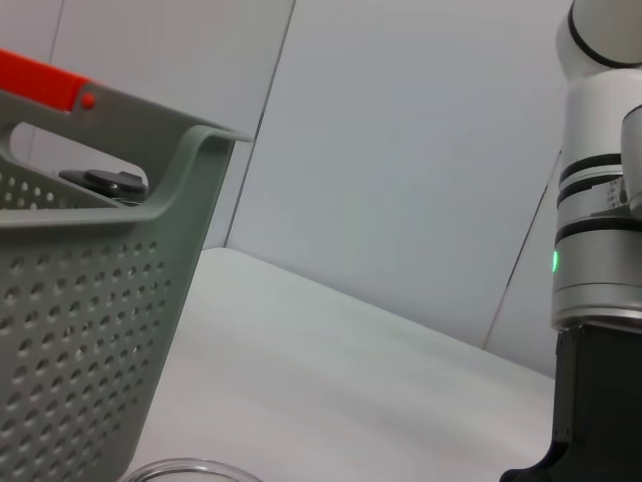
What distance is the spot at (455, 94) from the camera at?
I'd say 30.3 inches.

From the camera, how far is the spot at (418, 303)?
The depth is 32.1 inches.

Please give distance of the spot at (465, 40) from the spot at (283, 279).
About 14.8 inches.

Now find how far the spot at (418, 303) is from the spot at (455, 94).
10.8 inches or so.

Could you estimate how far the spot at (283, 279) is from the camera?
The depth is 31.5 inches.

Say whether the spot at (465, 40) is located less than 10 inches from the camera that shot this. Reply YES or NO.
NO

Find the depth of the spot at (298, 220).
Close to 33.4 inches.

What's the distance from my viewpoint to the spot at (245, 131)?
It's 32.1 inches away.

